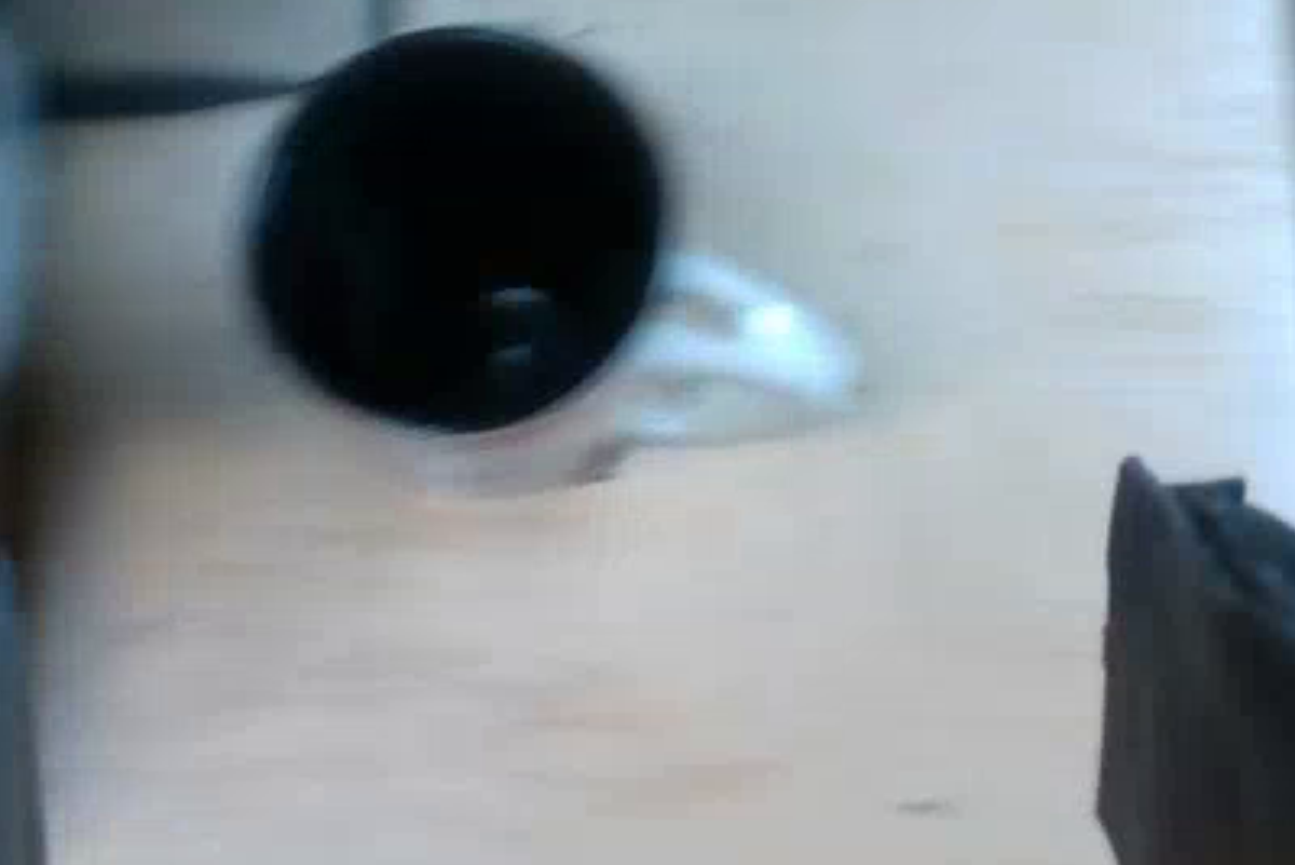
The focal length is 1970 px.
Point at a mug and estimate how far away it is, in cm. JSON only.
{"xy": [467, 273], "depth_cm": 46.4}
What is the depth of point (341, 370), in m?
0.390
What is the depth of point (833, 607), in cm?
44.5
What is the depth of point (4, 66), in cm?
47.1
